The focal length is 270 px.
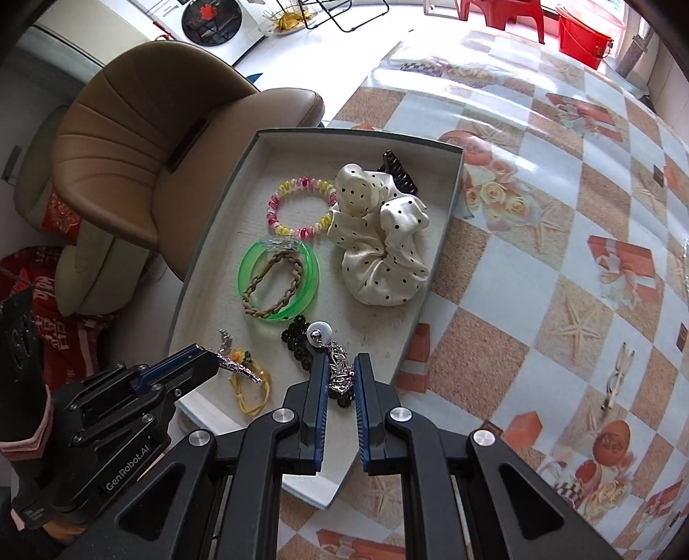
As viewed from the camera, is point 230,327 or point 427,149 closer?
point 427,149

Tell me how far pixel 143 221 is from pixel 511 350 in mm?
750

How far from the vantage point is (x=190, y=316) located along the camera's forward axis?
24.8 centimetres

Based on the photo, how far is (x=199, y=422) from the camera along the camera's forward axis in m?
0.200

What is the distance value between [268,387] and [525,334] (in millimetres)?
212

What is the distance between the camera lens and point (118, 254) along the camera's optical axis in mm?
919

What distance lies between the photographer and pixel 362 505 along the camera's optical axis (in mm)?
171

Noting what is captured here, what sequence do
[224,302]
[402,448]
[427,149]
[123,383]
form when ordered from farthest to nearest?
1. [224,302]
2. [427,149]
3. [123,383]
4. [402,448]

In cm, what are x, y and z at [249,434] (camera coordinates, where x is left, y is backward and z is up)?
(2.5, -6.1, -4.1)

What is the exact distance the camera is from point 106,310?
98.5 centimetres

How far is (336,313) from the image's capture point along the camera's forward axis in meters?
0.213

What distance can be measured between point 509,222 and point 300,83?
144.0cm

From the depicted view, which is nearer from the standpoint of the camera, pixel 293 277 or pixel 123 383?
pixel 123 383

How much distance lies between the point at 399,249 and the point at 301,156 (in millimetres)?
157

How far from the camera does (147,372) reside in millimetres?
138

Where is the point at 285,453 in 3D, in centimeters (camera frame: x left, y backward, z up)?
(1.5, -5.9, -4.5)

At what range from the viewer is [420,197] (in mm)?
211

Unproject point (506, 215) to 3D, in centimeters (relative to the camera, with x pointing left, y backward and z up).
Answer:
(-13.1, -19.0, 5.4)

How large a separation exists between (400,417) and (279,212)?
225mm

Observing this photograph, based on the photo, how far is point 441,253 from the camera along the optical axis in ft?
0.627

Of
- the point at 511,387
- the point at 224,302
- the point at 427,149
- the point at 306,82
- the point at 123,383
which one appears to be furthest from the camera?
the point at 306,82

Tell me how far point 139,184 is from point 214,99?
31.0 centimetres

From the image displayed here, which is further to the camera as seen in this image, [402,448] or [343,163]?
[343,163]
